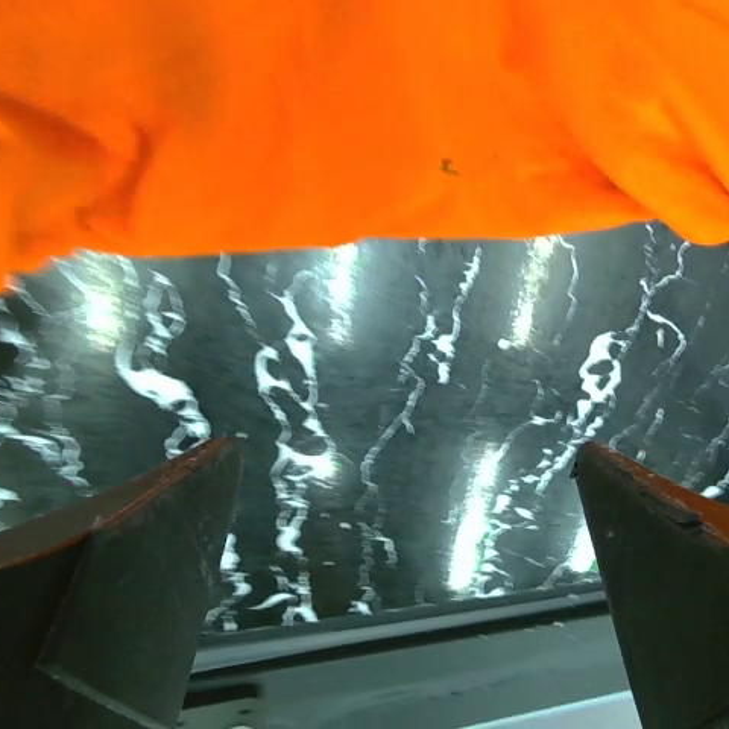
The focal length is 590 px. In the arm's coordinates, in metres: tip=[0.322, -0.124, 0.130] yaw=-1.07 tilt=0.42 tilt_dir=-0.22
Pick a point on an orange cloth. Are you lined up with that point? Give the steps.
Orange cloth: at (132, 128)
Going straight down, the gripper lands at: (332, 271)
Gap right in the picture: about -0.062 m
Gap up in the picture: about 0.062 m
Picture right, in the arm's axes = (cos(yaw), sin(yaw)) = (cos(-1.07), sin(-1.07)) = (0.480, -0.877)
Picture up, in the arm's axes = (-sin(yaw), cos(yaw)) = (0.877, 0.480)
Move = gap right * picture right + gap up * picture up = -0.062 * (0.480, -0.877) + 0.062 * (0.877, 0.480) = (0.025, 0.084) m
New position = tip + move = (0.322, -0.124) + (0.025, 0.084) = (0.347, -0.040) m
Distance to move = sqrt(0.025^2 + 0.084^2) = 0.088 m
Lined up (within 0.02 m)? 0.088 >= 0.02, so no
